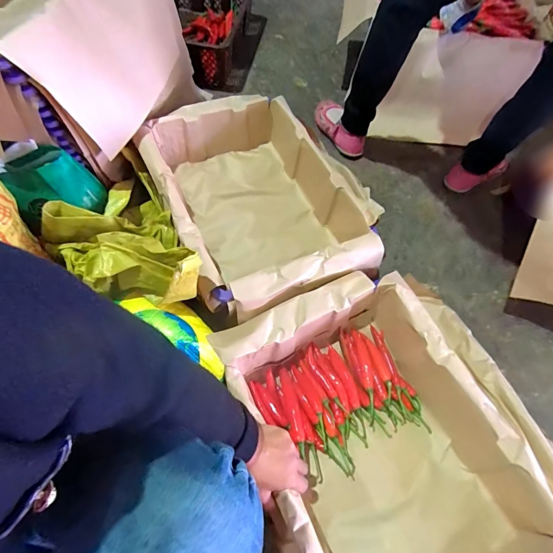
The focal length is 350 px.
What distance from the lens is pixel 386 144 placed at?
1.029m

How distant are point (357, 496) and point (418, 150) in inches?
35.33

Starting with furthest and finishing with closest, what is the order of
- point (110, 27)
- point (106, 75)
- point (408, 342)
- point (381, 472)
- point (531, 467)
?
point (106, 75), point (110, 27), point (408, 342), point (381, 472), point (531, 467)

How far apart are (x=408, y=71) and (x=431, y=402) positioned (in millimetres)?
895

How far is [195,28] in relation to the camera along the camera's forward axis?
1.239 meters

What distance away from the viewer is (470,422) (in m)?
0.643

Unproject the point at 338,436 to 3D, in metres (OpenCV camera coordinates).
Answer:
(0.106, 0.272, 0.613)

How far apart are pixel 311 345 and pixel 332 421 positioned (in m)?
0.141

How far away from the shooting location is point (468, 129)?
103.6cm

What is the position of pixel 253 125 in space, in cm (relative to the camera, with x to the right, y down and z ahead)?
(-6.0, -39.0, 89.2)

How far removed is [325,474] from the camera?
0.626 meters

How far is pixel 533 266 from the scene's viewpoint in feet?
2.286

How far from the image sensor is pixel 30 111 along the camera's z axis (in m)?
0.618

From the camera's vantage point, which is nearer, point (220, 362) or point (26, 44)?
point (220, 362)

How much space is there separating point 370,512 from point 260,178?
72.9 centimetres

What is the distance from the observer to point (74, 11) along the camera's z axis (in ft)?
2.533

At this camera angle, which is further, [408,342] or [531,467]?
[408,342]

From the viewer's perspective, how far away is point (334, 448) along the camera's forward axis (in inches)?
24.50

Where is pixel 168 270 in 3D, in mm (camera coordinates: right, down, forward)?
(-176, -10, 575)

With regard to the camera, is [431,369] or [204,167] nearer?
[431,369]

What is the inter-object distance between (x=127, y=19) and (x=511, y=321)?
1099 millimetres

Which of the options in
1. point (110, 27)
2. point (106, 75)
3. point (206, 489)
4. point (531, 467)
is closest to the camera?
point (206, 489)

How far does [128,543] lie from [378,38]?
928mm
